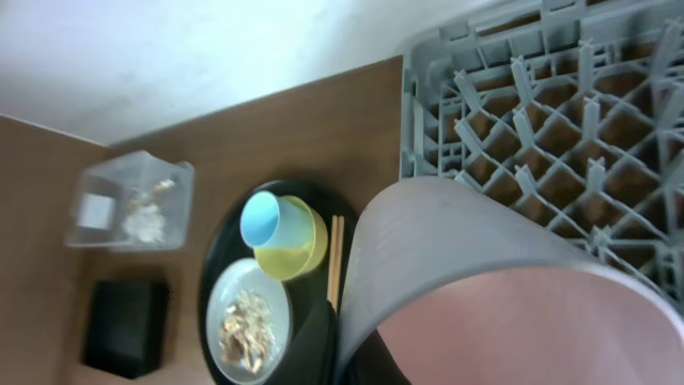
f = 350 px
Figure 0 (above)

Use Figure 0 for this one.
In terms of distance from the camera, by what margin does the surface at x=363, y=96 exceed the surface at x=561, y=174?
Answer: about 19.5 centimetres
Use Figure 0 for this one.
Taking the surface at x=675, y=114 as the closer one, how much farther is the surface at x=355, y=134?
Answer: about 22.8 centimetres
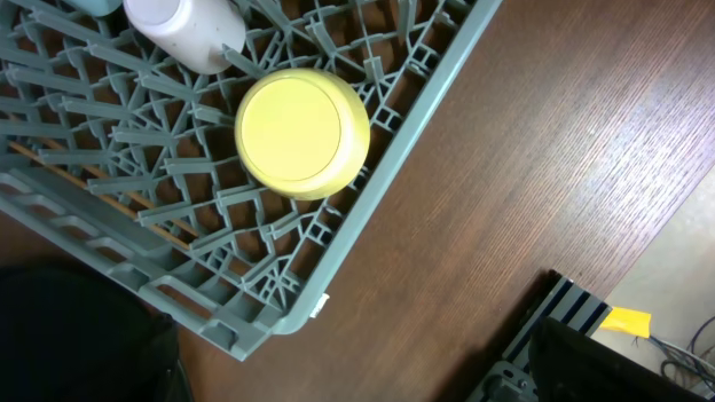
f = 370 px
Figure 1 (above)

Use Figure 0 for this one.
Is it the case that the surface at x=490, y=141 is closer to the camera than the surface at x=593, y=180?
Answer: nope
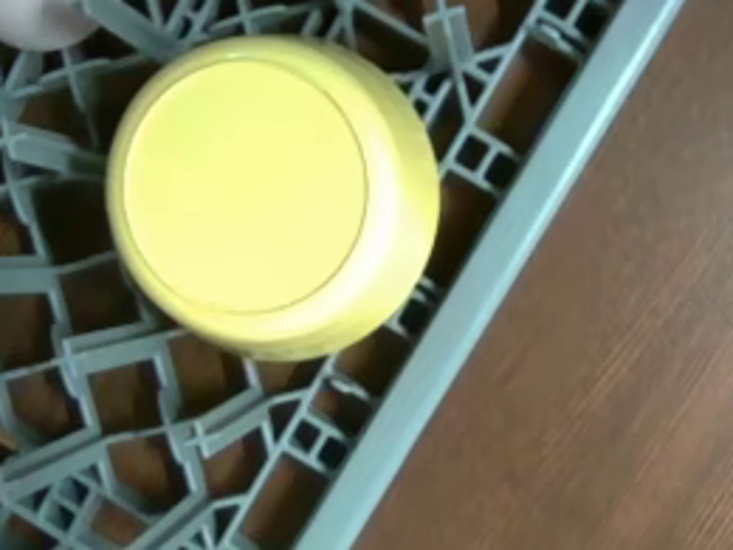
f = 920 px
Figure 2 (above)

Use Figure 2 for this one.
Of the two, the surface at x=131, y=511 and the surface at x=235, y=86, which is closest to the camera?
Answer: the surface at x=235, y=86
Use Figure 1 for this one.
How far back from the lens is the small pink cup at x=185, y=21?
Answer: about 27.8 centimetres
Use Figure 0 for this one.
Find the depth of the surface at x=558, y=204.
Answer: about 35.5 centimetres
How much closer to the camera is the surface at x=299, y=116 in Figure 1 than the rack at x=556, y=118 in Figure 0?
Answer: 7.8 centimetres
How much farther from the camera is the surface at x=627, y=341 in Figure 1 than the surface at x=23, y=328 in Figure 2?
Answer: 75.7 centimetres
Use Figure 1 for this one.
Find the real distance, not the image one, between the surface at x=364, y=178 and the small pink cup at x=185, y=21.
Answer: about 20.2 centimetres
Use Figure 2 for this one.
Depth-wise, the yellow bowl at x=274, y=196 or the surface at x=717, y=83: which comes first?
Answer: the yellow bowl at x=274, y=196
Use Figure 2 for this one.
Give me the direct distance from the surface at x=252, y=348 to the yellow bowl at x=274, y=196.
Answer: about 5.4 centimetres
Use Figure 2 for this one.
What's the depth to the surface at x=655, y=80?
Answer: about 36.9 centimetres
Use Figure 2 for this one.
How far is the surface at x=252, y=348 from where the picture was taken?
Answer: about 31.7 centimetres
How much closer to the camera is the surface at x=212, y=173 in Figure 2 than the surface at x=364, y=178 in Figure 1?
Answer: 6.8 centimetres
